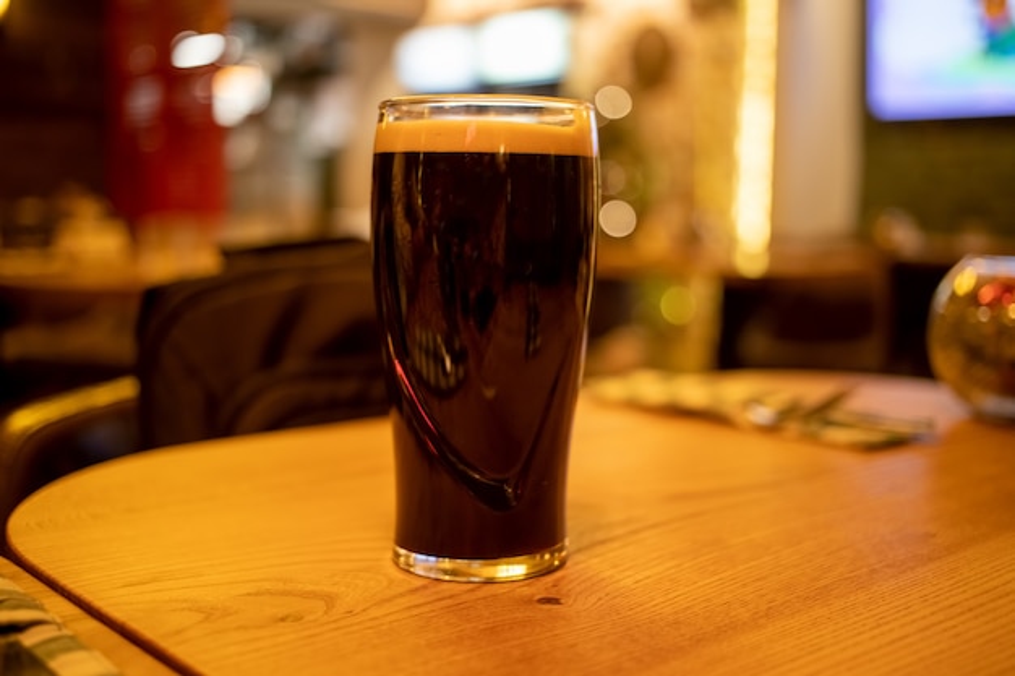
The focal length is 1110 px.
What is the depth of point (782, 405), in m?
0.941
